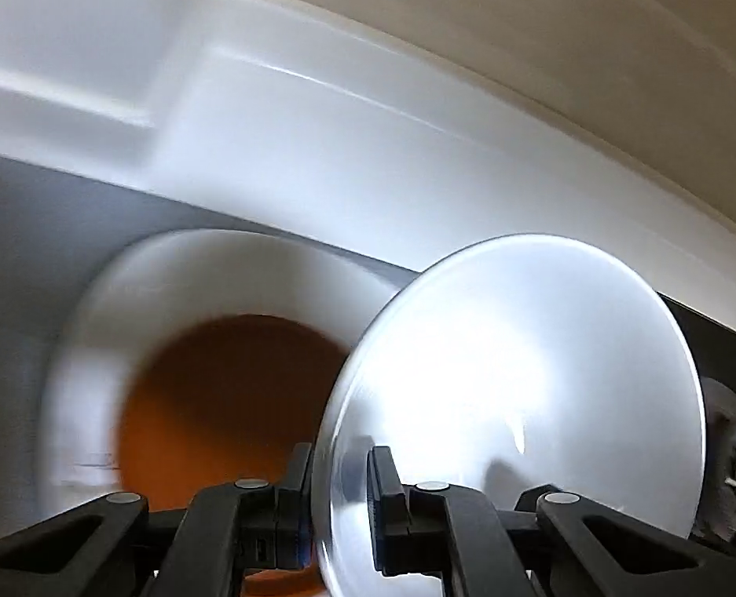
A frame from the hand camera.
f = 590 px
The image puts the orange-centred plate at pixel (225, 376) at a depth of 29.0 cm.
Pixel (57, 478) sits 22.7 cm from the camera.
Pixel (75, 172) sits 30.5 cm from the camera.
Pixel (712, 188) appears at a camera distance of 48.7 cm.
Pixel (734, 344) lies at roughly 52.5 cm from the camera.
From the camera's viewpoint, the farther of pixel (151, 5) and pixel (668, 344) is pixel (151, 5).
